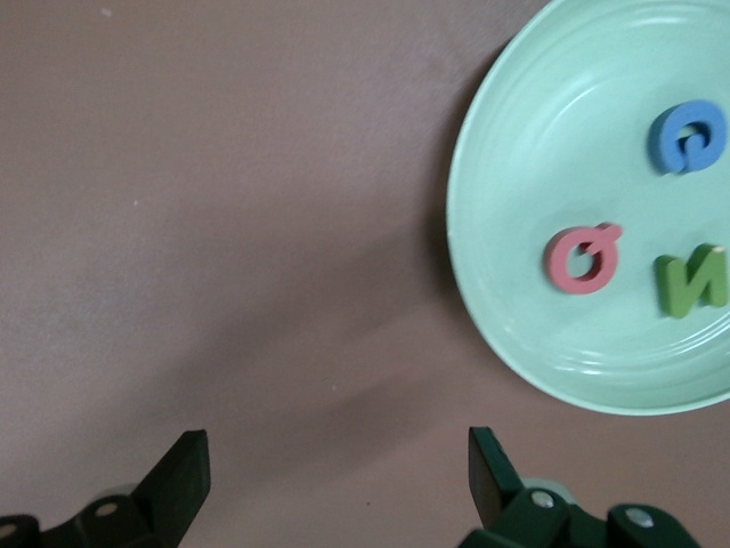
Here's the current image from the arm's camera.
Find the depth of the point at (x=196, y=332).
About 0.22 meters.

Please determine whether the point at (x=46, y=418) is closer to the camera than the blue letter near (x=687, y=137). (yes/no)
No.

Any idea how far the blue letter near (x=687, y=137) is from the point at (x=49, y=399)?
Around 0.34 meters, point to point.

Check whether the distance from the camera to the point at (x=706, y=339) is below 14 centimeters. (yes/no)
No.

